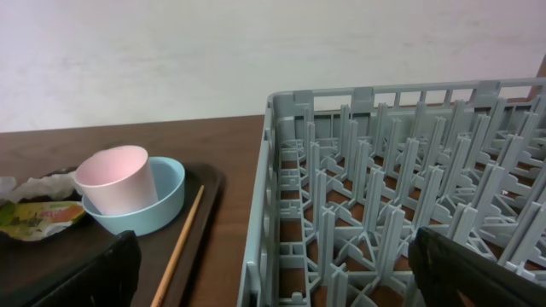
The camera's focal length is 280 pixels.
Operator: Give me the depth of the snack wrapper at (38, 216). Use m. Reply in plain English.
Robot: Approximately 0.343m.
